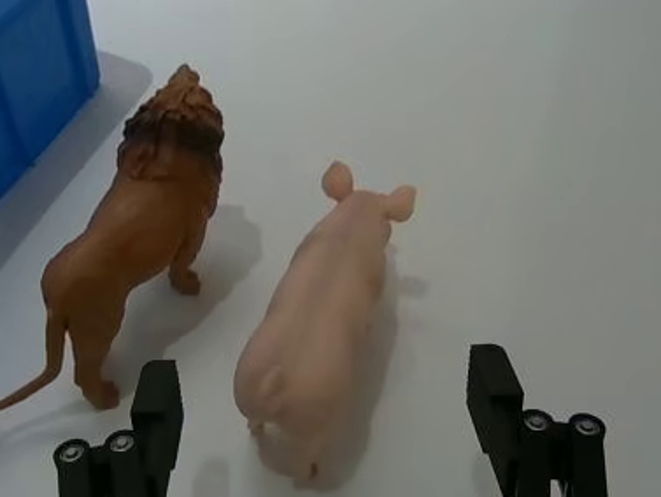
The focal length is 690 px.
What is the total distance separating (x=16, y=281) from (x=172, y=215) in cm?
7.3

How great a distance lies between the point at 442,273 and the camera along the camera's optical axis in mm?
260

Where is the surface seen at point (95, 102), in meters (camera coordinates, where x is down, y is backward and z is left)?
(-0.066, -0.304, 0.106)

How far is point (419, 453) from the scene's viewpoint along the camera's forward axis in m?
0.22

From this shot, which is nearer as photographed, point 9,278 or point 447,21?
point 9,278

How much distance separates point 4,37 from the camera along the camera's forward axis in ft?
0.76

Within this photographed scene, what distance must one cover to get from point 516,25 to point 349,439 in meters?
0.25

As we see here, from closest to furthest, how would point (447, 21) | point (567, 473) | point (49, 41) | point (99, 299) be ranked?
point (567, 473)
point (99, 299)
point (49, 41)
point (447, 21)

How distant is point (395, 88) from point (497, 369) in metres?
0.19

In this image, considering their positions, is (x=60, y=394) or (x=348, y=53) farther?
(x=348, y=53)

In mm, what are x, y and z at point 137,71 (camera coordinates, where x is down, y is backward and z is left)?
(-85, -323, 92)

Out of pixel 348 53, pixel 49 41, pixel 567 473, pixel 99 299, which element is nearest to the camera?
pixel 567 473

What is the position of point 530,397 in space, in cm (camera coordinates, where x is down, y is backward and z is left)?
(4.8, -23.1, -6.5)

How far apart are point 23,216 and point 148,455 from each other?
0.486ft

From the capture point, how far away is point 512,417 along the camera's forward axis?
15.7 centimetres

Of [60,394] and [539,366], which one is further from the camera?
[539,366]

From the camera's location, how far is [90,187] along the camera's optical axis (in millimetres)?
273

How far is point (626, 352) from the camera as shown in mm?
244

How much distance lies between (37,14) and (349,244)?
14.6 centimetres

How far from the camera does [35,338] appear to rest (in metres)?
0.23

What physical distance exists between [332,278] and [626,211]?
5.81 inches

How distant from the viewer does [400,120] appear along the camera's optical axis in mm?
314

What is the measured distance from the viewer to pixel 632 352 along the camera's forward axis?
0.24 metres
